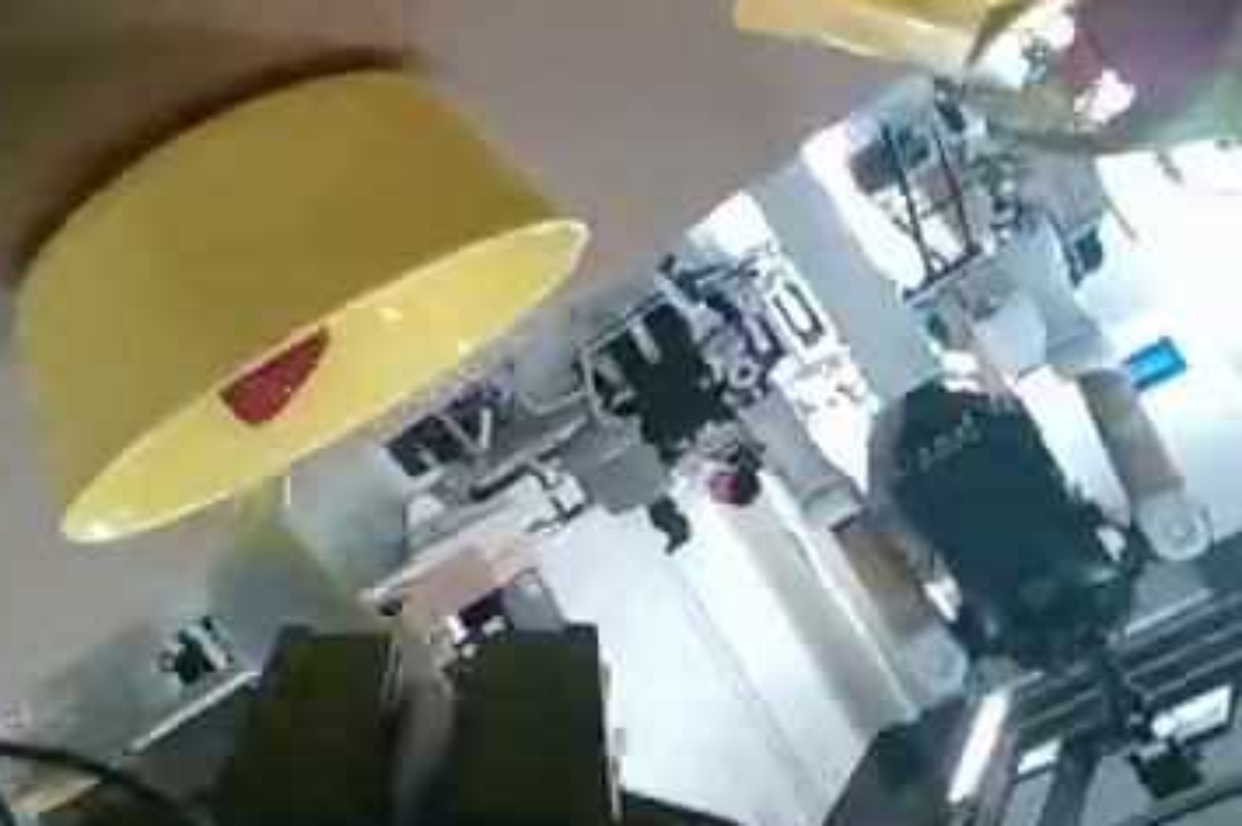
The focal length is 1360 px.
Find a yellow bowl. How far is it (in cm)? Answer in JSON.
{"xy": [341, 218], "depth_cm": 22.7}
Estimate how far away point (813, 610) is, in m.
7.19
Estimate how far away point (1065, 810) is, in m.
6.14
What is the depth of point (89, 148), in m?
0.23
